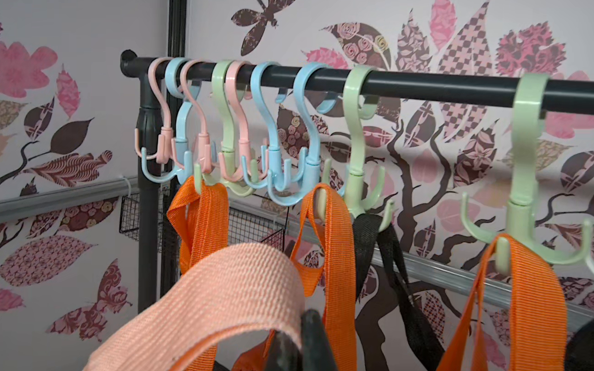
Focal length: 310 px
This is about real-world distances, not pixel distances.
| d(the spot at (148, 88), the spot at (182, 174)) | 10.1 cm |
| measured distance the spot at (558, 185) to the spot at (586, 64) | 16.4 cm |
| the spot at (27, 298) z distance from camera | 63.1 cm |
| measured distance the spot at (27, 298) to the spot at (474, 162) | 86.4 cm |
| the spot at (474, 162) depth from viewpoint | 50.7 cm |
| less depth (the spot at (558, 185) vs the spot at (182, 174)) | the spot at (182, 174) |
